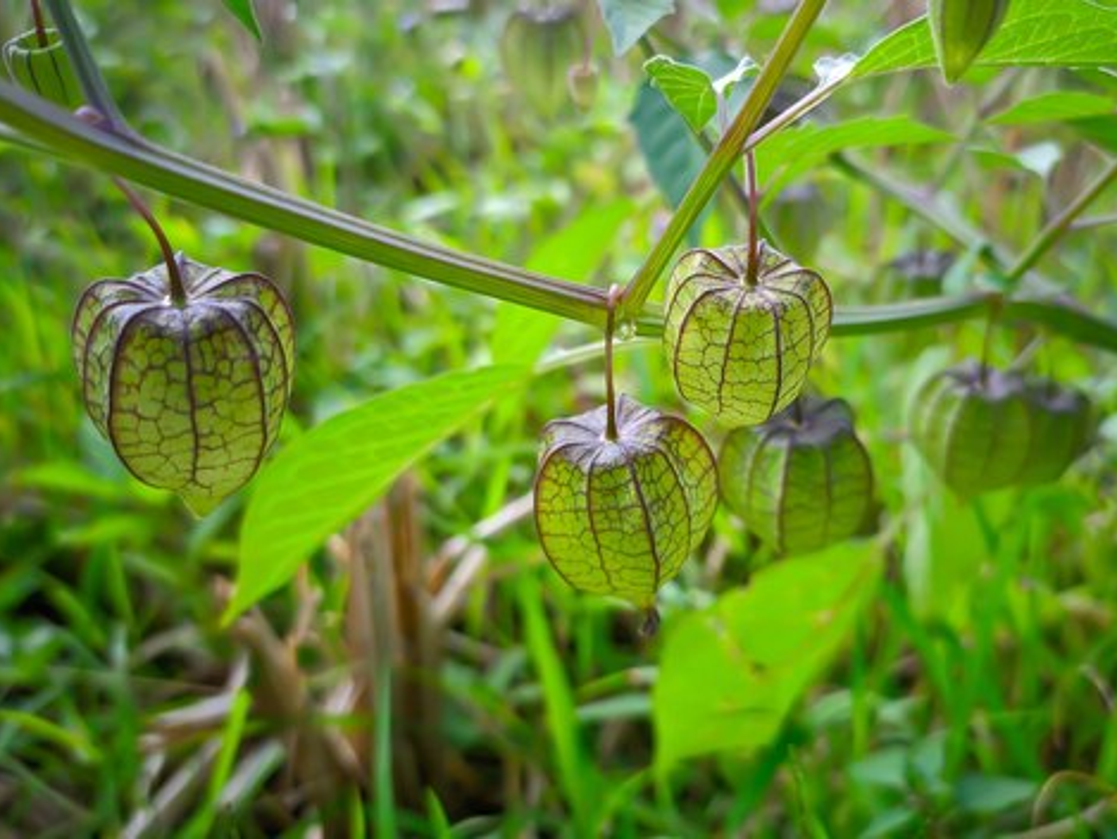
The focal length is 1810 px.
(1) narrower than 10 mm, the lantern-shaped husk at 186,375? (Y/N)
Solution: N
(2) Test: the pale green fruit at 622,499 width greater than 10 mm? (Y/N)
Solution: Y
(3) The pale green fruit at 622,499 — depth? In millimeters, please. Leave out the unit.
Solution: 232
(4) How far from the green leaf at 348,470 is the brown stem at 610,361? In millimeters, please. Leave out the unit.
Solution: 58
(5) For the green leaf at 348,470 and the lantern-shaped husk at 186,375, which is farther from the camera?
Solution: green leaf
(6) Check which is bigger: the green leaf at 348,470 or the fruit stalk at 160,241.
Solution: green leaf
(7) Measure the brown stem at 610,361 for me, longest side. In millimeters, please. Leave out the unit.
Solution: 19
